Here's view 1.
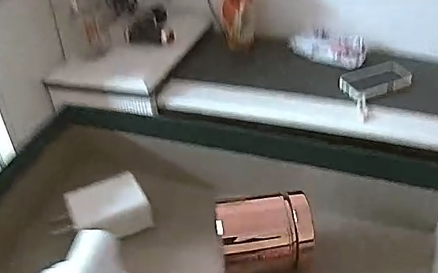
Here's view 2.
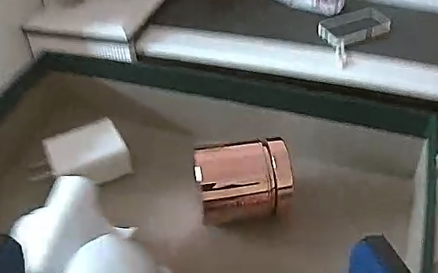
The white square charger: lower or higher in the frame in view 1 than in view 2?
Lower.
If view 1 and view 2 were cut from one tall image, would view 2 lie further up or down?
Down.
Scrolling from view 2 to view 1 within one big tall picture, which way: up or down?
Up.
